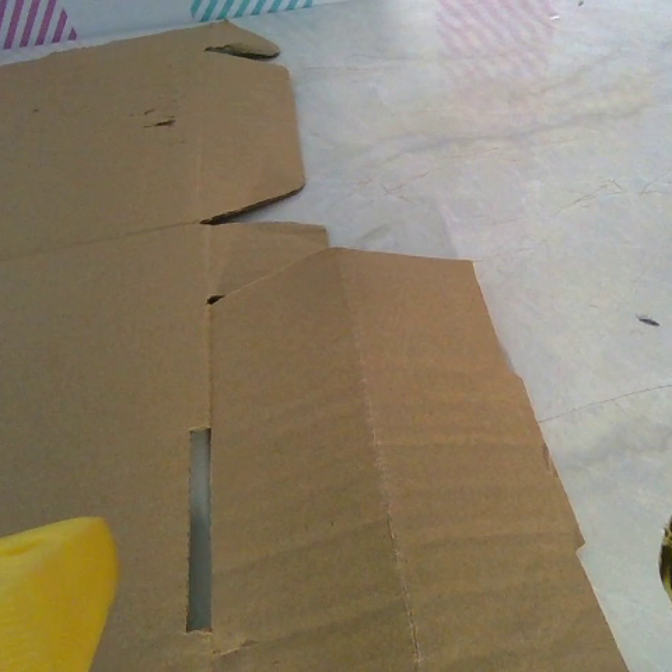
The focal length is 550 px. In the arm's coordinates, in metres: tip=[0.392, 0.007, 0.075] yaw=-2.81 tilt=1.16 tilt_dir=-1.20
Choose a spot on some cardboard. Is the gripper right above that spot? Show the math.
Cardboard: pixel (395, 531)
Going straight down, the gripper lands at: (404, 616)
Error right in the image: about -0.002 m
Error up in the image: about 0.020 m
Image right, in the arm's axes = (cos(yaw), sin(yaw)) = (cos(-2.81), sin(-2.81)) = (-0.946, -0.326)
Image up, in the arm's axes = (-sin(yaw), cos(yaw)) = (0.326, -0.946)
Move = error right * image right + error up * image up = -0.002 * (-0.946, -0.326) + 0.020 * (0.326, -0.946) = (0.008, -0.018) m
Target = tip + move = (0.392, 0.007) + (0.008, -0.018) = (0.400, -0.011) m
Distance to move = sqrt(0.008^2 + (-0.018)^2) = 0.01970 m
Lined up (within 0.02 m)? 0.01970 < 0.02, so yes
